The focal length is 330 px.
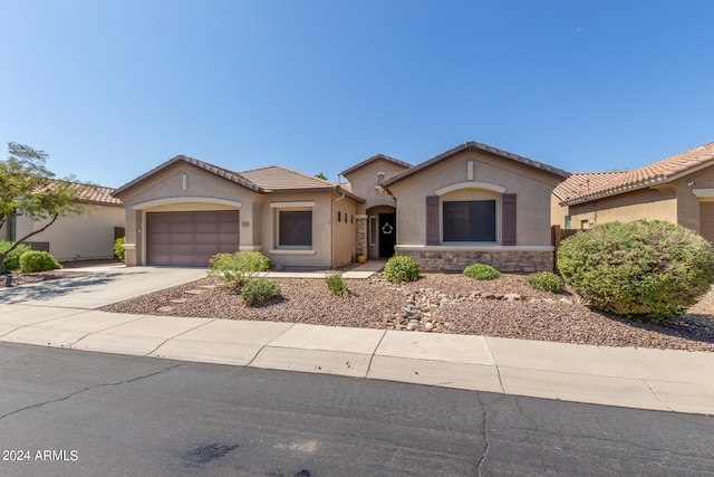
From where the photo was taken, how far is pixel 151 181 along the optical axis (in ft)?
47.4

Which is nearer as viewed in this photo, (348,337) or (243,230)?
(348,337)

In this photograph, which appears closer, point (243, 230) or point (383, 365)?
point (383, 365)

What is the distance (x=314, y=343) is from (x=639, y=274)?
19.9 feet

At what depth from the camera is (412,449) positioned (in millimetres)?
2984

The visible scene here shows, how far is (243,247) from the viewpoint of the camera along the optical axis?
13336 mm

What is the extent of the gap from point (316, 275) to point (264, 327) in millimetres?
5368

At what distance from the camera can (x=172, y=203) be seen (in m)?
14.3

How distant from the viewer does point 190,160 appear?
45.1ft

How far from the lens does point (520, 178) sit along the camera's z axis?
462 inches

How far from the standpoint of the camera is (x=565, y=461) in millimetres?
2809

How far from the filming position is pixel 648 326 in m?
6.20

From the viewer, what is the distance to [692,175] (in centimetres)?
1091

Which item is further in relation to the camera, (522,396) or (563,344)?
(563,344)

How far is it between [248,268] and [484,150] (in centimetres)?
904

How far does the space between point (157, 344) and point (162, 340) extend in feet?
0.61

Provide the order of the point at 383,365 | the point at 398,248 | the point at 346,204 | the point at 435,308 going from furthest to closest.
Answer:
the point at 346,204 > the point at 398,248 > the point at 435,308 > the point at 383,365

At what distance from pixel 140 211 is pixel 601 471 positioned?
17.3 metres

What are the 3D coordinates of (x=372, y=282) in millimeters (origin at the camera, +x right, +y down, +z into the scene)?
(487, 1408, 10516)

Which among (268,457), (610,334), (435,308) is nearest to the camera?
(268,457)

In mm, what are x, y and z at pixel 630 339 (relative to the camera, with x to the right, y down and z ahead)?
(4816, 1765, 5715)

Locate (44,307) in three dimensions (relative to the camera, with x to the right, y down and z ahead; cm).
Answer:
(-795, 176, 826)

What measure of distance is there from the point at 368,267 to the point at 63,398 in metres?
11.3
